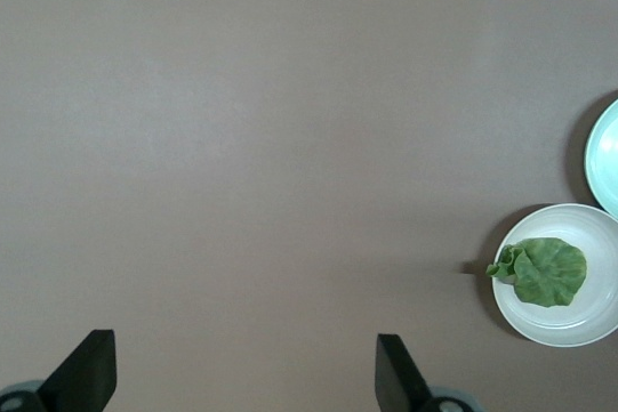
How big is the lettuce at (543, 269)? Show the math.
Real span ≈ 11.0 cm
Edge pixels: (512, 245), (575, 294)
Span in the image = √((575 − 512)² + (294 − 245)²) = 80 px
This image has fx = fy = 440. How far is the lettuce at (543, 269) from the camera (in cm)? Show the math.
Depth = focal length × real span ÷ span in the image = 440 × 11.0 ÷ 80 = 60.5 cm
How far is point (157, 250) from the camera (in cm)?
64.6
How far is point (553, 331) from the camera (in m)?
0.610
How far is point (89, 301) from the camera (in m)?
0.656
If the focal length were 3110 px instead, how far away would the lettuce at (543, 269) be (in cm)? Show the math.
Depth = focal length × real span ÷ span in the image = 3110 × 11.0 ÷ 80 = 427.6 cm
